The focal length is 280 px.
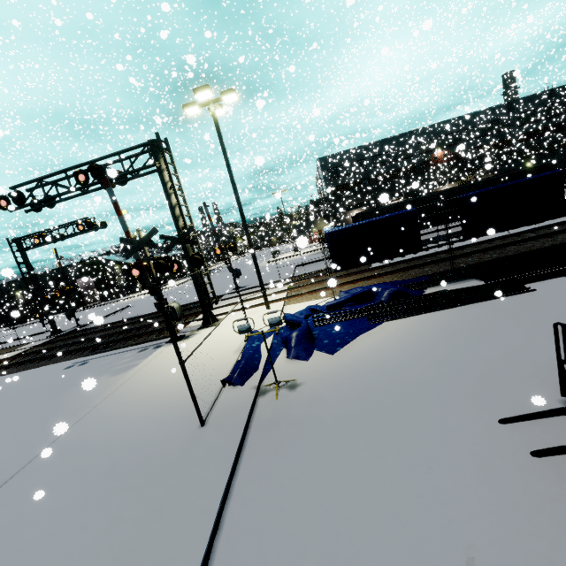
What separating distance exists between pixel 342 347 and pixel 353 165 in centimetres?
5009

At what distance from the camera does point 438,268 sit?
13469 mm

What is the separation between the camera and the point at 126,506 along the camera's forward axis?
170 inches

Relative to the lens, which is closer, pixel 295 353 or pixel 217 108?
pixel 295 353

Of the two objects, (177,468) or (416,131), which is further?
(416,131)

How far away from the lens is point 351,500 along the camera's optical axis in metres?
3.65

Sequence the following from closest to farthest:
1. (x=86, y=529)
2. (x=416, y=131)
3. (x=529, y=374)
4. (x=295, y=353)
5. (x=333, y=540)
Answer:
(x=333, y=540), (x=86, y=529), (x=529, y=374), (x=295, y=353), (x=416, y=131)

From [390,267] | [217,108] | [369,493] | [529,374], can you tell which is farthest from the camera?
[390,267]

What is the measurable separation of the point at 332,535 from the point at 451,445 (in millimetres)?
2077

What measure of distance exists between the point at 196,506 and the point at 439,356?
548 centimetres

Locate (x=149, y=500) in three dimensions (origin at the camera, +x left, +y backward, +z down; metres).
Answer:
(2.05, -4.32, 3.31)

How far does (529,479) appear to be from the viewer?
333 cm

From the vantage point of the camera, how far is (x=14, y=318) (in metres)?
52.8

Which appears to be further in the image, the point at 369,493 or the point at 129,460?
the point at 129,460

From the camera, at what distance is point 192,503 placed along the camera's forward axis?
4.05 m

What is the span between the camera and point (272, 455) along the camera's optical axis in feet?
15.6

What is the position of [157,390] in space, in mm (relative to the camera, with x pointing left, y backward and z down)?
(3596, -8133, 3088)

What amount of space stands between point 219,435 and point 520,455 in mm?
4654

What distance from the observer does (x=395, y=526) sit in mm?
3213

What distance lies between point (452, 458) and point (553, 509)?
3.37 feet

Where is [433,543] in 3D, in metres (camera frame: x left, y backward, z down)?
(-1.58, -2.96, 2.73)

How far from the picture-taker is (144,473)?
193 inches

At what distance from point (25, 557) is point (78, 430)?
3.53 m
